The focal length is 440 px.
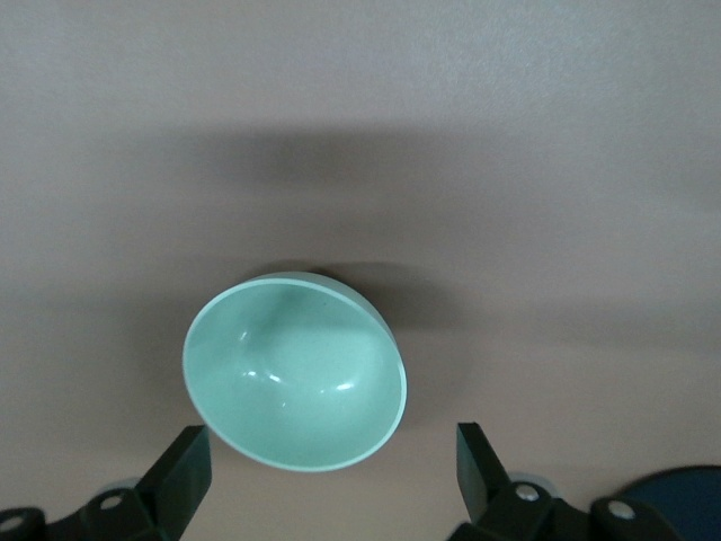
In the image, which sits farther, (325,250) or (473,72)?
(325,250)

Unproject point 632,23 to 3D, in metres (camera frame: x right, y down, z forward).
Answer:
(0.134, -0.124, 0.216)

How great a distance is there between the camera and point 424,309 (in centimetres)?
28.6

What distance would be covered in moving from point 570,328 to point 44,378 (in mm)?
398

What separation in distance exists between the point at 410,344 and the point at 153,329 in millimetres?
187

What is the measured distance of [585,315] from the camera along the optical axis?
27.4 cm

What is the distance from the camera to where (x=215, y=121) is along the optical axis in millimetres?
257

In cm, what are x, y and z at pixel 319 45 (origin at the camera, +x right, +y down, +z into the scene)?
(-2.4, -12.3, 23.6)

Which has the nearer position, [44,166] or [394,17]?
[394,17]

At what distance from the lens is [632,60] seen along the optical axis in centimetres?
22.1

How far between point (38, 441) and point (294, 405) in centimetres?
24.6

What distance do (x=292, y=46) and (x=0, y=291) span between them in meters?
0.280

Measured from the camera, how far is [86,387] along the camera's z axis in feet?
1.130

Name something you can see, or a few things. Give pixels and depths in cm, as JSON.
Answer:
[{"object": "green bowl", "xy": [295, 373], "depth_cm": 30.8}]

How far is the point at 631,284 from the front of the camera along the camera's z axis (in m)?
0.264

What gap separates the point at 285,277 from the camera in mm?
243

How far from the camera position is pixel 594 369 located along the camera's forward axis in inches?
11.32

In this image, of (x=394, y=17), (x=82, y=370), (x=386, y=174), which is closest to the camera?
(x=394, y=17)
